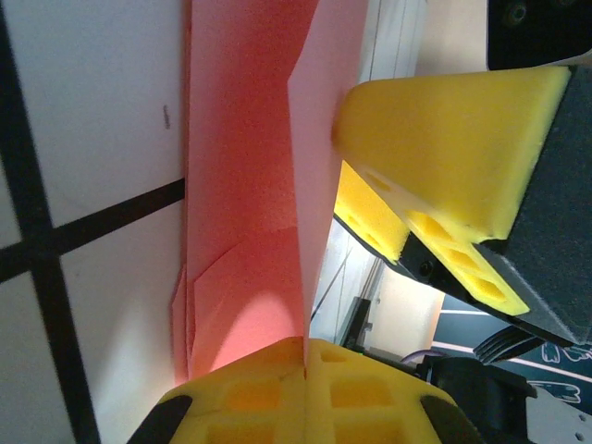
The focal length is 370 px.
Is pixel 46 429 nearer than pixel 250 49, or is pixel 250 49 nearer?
pixel 46 429

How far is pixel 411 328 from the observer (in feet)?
2.214

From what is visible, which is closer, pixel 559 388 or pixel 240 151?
pixel 240 151

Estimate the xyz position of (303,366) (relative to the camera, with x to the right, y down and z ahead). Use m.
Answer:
(0.002, 0.029, 0.075)

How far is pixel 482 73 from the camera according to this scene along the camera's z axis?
0.220 ft

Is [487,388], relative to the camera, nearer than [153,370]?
No

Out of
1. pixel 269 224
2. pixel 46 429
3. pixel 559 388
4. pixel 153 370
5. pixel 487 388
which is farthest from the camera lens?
pixel 559 388

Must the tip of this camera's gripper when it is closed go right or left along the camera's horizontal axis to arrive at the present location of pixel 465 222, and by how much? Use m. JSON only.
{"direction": "right", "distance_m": 0.029}

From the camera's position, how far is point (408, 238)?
0.438 feet

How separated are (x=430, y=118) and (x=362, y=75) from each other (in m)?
0.131

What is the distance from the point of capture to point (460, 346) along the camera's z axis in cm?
64.5

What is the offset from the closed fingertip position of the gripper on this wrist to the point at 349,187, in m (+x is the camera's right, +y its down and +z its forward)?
(0.017, -0.046, 0.027)

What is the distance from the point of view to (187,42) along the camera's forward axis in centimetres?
6.2

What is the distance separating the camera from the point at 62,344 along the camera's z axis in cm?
5.1

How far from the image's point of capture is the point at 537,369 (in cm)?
59.8

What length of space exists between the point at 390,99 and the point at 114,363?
0.233 ft

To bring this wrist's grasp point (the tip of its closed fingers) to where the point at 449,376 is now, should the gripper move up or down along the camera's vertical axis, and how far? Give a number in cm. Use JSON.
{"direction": "down", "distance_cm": 9.6}

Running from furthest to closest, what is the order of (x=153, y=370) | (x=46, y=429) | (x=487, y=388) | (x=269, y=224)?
(x=487, y=388) > (x=269, y=224) > (x=153, y=370) > (x=46, y=429)

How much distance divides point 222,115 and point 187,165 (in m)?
0.012

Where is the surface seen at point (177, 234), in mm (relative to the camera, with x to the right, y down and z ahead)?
(-23, 2, 71)

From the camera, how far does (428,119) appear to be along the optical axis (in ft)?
0.231

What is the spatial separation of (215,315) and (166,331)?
0.050 ft

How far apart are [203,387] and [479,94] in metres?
0.074

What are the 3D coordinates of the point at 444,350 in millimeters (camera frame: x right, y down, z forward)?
(272, 229, 660)

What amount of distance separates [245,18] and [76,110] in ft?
0.129

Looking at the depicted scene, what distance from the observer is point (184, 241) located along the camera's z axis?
0.073 metres

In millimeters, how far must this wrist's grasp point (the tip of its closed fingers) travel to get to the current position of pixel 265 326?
16
